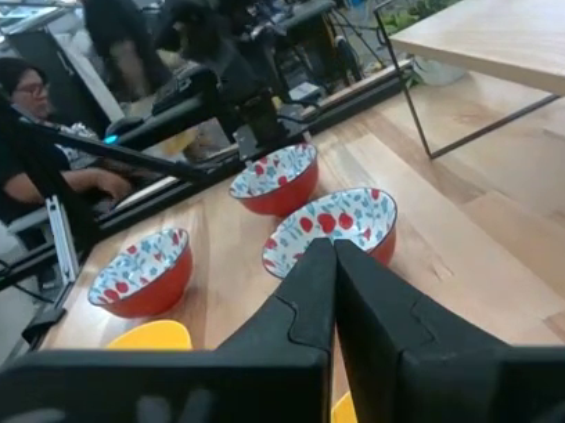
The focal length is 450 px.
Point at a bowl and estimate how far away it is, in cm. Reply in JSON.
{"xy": [140, 299], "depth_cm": 43.9}
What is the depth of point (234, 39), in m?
0.53
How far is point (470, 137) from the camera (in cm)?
51.7
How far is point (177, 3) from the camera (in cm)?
44.9
